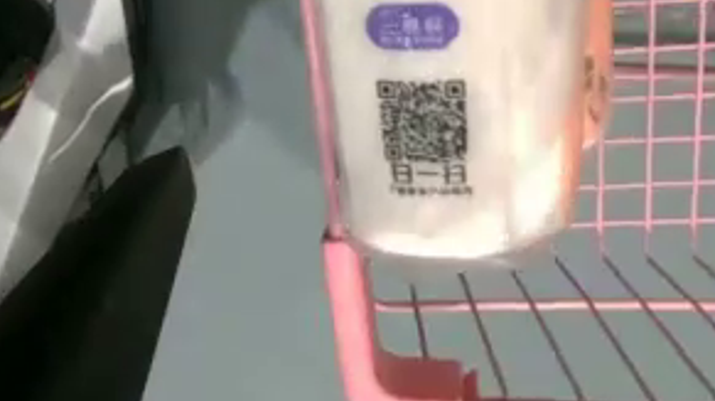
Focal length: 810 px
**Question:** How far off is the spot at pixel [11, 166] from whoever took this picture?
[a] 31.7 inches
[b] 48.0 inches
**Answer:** a

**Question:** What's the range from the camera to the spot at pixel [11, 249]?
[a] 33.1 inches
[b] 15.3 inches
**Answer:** a

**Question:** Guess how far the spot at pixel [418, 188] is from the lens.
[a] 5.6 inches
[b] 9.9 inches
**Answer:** b

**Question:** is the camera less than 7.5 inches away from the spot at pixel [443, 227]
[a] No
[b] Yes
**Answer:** a

